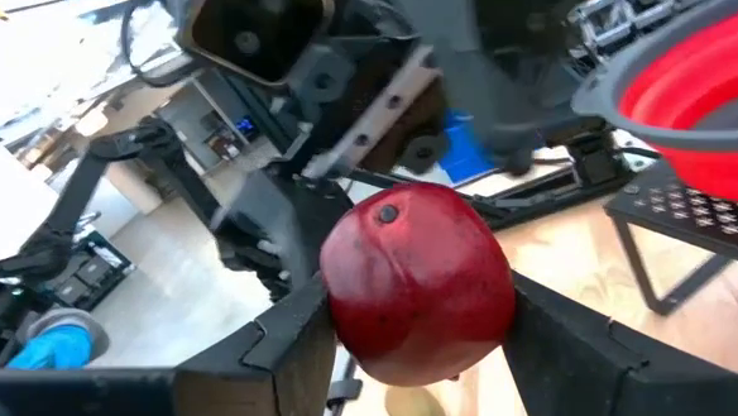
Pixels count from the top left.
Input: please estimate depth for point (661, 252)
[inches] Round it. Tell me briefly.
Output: In camera coordinates, point (661, 252) has a depth of 17 in.
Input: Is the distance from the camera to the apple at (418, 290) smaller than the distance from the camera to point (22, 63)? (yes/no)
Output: Yes.
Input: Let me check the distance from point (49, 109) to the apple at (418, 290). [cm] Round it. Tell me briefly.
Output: The 3D distance between point (49, 109) and the apple at (418, 290) comes to 569 cm.
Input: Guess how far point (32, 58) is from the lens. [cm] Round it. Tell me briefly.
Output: The depth of point (32, 58) is 408 cm.
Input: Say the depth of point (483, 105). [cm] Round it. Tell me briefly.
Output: The camera is separated from point (483, 105) by 10 cm.
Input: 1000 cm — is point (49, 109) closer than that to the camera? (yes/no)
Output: Yes.
